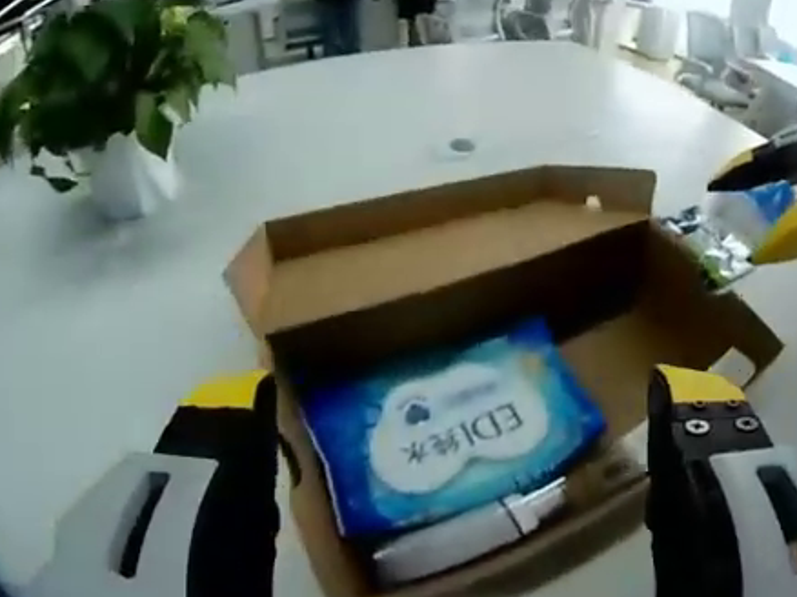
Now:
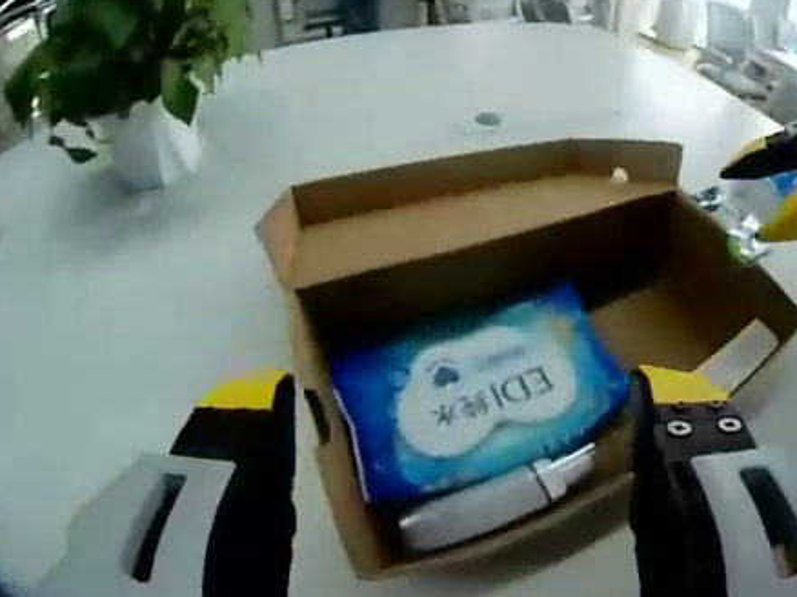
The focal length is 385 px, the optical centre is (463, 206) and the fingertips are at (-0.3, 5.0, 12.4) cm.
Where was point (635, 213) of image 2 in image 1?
[609, 243]
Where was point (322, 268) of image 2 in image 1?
[292, 311]
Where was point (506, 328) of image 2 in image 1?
[477, 364]
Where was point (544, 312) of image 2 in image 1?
[516, 347]
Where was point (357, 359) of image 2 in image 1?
[330, 395]
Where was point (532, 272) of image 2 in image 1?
[504, 305]
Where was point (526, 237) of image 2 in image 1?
[499, 271]
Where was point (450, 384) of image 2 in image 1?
[421, 422]
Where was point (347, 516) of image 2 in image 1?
[321, 551]
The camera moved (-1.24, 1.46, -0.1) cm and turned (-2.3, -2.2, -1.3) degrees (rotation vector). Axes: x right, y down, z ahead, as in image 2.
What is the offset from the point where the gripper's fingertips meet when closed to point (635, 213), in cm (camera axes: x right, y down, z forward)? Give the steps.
Same point in image 1: (609, 243)
Lens distortion: too large to triangulate
Estimated depth ~ 27.3 cm
Right of the camera ~ 13.1 cm
Down from the camera ~ 0.6 cm
Offset = (right, down, depth) - fingertips = (13.1, 0.6, 27.3) - (-0.3, 5.0, 12.4) = (13.4, -4.4, 14.9) cm
Between the fingers? no
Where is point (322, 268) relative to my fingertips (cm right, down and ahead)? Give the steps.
Same point in image 1: (292, 311)
Lens distortion: too large to triangulate
Estimated depth ~ 21.3 cm
Right of the camera ~ -8.3 cm
Down from the camera ~ 3.6 cm
Offset = (right, down, depth) - fingertips = (-8.3, 3.6, 21.3) - (-0.3, 5.0, 12.4) = (-8.0, -1.4, 8.9) cm
Between the fingers? no
